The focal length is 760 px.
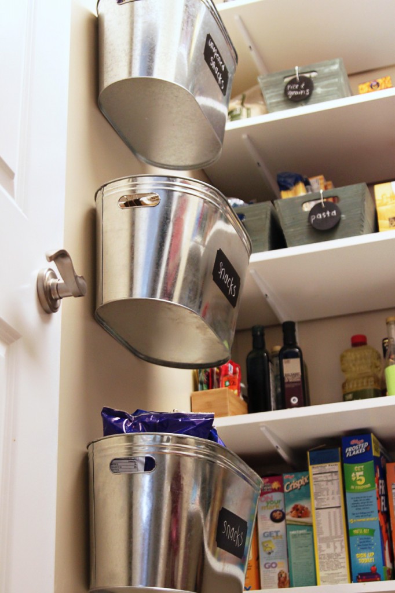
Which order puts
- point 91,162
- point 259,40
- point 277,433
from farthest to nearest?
point 259,40, point 277,433, point 91,162

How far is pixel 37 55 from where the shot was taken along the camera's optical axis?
101cm

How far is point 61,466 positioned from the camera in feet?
3.62

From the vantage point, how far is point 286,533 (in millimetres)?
1701

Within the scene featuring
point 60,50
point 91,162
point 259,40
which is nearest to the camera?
point 60,50

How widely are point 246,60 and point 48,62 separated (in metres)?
1.19

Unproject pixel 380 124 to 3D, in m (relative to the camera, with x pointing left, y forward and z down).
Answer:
(-0.46, 1.92, -0.44)

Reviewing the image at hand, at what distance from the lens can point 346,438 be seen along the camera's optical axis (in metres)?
1.69

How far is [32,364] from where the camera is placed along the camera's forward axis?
2.89 ft

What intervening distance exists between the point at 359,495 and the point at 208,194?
0.76 metres

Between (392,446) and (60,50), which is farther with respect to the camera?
(392,446)

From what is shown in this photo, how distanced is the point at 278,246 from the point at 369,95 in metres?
0.42

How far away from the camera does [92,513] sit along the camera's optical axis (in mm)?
1142

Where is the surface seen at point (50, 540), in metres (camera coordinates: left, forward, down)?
(0.17, 0.87, 0.28)

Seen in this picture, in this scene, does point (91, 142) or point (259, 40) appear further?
point (259, 40)

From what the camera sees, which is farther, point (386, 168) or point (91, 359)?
point (386, 168)

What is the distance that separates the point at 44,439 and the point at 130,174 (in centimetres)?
82

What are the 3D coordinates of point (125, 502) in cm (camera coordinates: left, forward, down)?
(10, 111, 30)

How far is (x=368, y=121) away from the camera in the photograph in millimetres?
1907

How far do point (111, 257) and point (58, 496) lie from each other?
1.30ft

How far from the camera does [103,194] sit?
1310 mm

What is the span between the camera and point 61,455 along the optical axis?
1110 millimetres

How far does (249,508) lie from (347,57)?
140 cm
